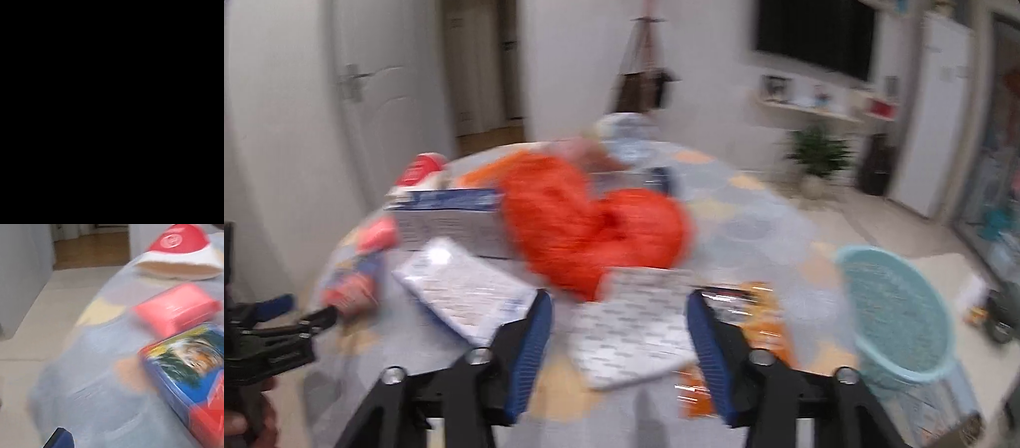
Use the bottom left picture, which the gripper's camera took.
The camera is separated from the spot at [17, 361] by one hundred thirty-three centimetres.
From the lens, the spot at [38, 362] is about one hundred thirty centimetres away.
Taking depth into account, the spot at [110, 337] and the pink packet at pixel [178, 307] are six centimetres apart.
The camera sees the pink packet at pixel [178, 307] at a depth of nineteen centimetres.
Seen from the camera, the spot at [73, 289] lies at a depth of one hundred ninety-one centimetres.
